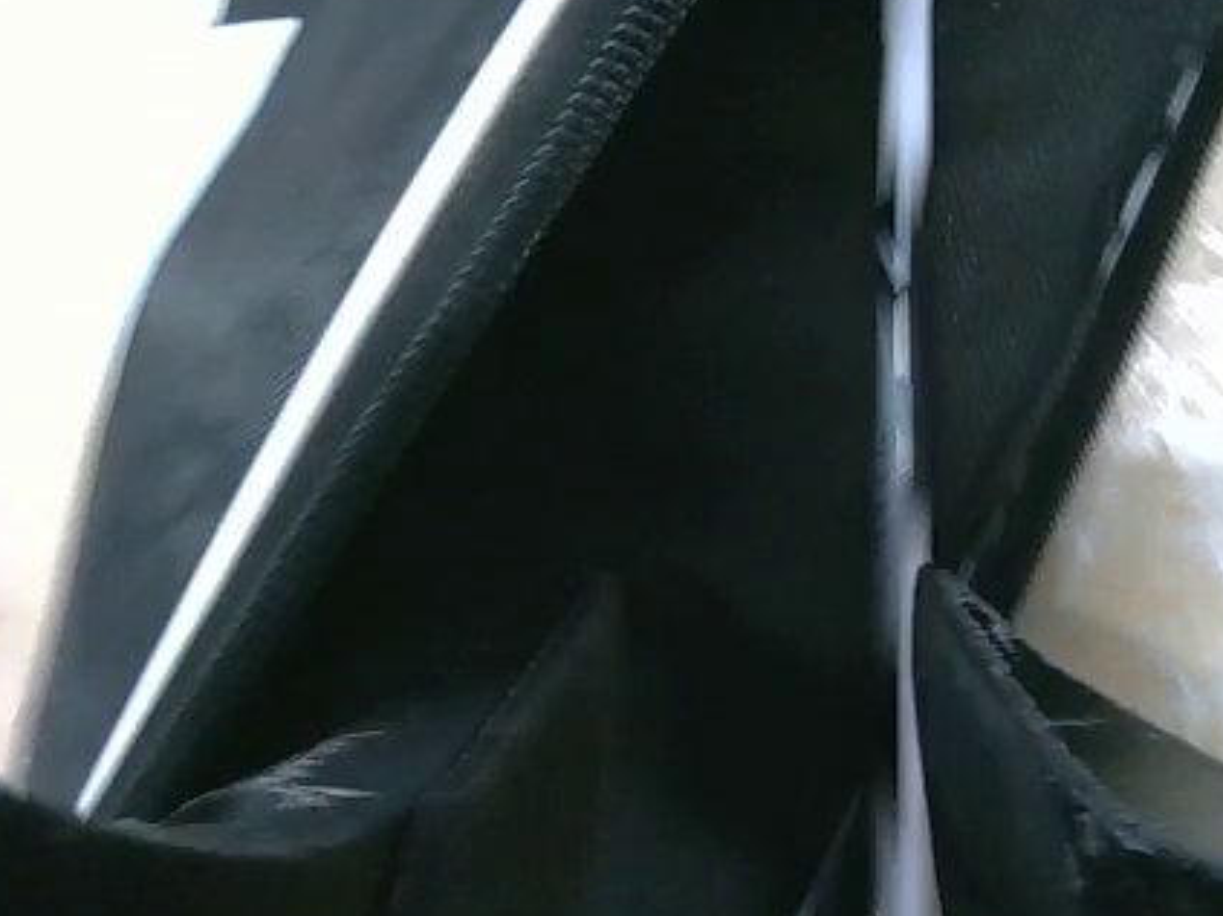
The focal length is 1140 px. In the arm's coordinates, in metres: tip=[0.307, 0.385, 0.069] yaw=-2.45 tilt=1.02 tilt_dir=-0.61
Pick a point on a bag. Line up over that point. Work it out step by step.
Bag: pixel (455, 752)
Where the gripper would land: (809, 593)
Offset right in the image ≈ 0.005 m, after correcting for the viewing angle (in raw pixels, the point is left of the landing spot)
Offset up in the image ≈ -0.010 m
Image right, in the arm's axes = (cos(yaw), sin(yaw)) = (cos(-2.45), sin(-2.45)) = (-0.770, -0.638)
Image up, in the arm's axes = (-sin(yaw), cos(yaw)) = (0.638, -0.770)
Move = offset right · image right + offset up · image up = 0.005 · (-0.770, -0.638) + (-0.010) · (0.638, -0.770) = (-0.010, 0.005) m
New position = tip + move = (0.307, 0.385) + (-0.010, 0.005) = (0.297, 0.390) m
Distance to move = √((-0.010)² + 0.005²) = 0.011 m
Already lined up (within 0.02 m)? 0.011 < 0.02, so yes
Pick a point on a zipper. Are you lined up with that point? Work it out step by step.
Zipper: pixel (1001, 544)
Where the gripper would land: (809, 593)
Offset right in the image ≈ 0.024 m
Offset up in the image ≈ 0.007 m
Image right, in the arm's axes = (cos(yaw), sin(yaw)) = (cos(-2.45), sin(-2.45)) = (-0.770, -0.638)
Image up, in the arm's axes = (-sin(yaw), cos(yaw)) = (0.638, -0.770)
Move = offset right · image right + offset up · image up = 0.024 · (-0.770, -0.638) + 0.007 · (0.638, -0.770) = (-0.014, -0.021) m
New position = tip + move = (0.307, 0.385) + (-0.014, -0.021) = (0.293, 0.364) m
Distance to move = √((-0.014)² + (-0.021)²) = 0.025 m
Lined up (within 0.02 m)? 0.025 ≥ 0.02, so no
